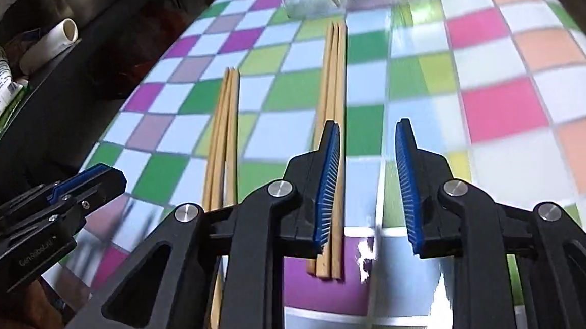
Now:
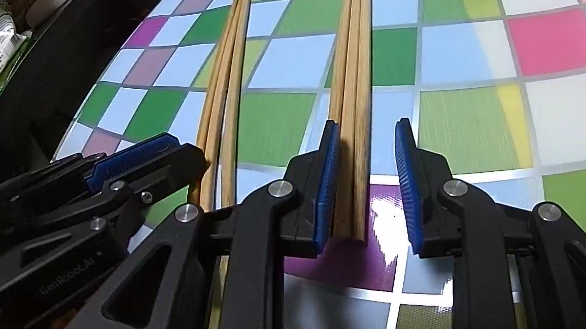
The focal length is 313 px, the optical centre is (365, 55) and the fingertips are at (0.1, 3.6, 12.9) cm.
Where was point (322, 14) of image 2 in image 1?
[304, 92]
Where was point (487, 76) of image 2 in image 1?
[441, 146]
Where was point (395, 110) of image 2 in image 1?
[365, 178]
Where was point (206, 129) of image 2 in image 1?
[209, 193]
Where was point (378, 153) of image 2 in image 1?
[351, 212]
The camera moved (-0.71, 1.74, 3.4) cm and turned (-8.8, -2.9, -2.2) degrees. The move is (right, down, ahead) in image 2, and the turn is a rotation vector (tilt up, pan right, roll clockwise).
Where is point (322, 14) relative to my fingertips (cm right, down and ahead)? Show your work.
Match in image 1: (304, 92)
Lens distortion: small
With the camera's turn undone = (304, 92) rotated by (8.8, 2.9, 2.2) degrees = (320, 42)
Disparity in y = 42 - 14 = 28 px
Pixels from centre = 42 - 55 = -13 px
Depth = (focal length × move down - pixels from centre × move ahead) / disparity = (313 × 1.74 - (-13) × 3.4) / 28 = (544.62 - (-44.2)) / 28 = 588.82 / 28 = 21.0 cm
Right of the camera = (x - centre x) × depth / focal length = (322 - 365) × 21.0 / 313 = -2.9 cm
Down from the camera = (y - centre y) × depth / focal length = (14 - 55) × 21.0 / 313 = -2.8 cm
From the fingertips = (right, down, depth) - fingertips = (-2.9, -2.8, 21.0) - (0.1, 3.6, 12.9) = (-3.0, -6.4, 8.1) cm
If I closed now, would that point be between the fingertips? no
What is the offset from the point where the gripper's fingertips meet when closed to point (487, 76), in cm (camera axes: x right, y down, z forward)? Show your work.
Match in image 1: (441, 146)
Lens distortion: too large to triangulate
Depth by eye ≈ 14.1 cm
Right of the camera ≈ 5.8 cm
Down from the camera ≈ 1.0 cm
From the fingertips = (right, down, depth) - fingertips = (5.8, 1.0, 14.1) - (0.1, 3.6, 12.9) = (5.7, -2.6, 1.2) cm
If I closed now, would that point be between the fingertips? no
